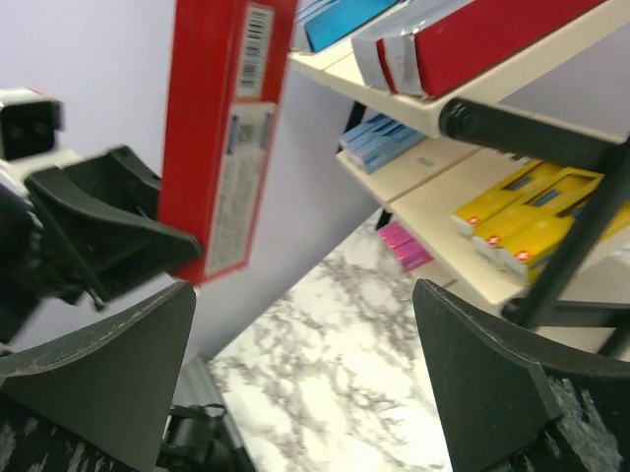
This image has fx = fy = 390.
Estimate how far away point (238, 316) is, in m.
0.892
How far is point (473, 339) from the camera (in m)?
0.093
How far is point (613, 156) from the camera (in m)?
0.279
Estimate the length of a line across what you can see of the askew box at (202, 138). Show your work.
Physical size ≈ 6.1 cm
Edge pixels: (165, 135), (270, 144)
Size in pixels = √((270 − 165)² + (144 − 135)²) = 105 px
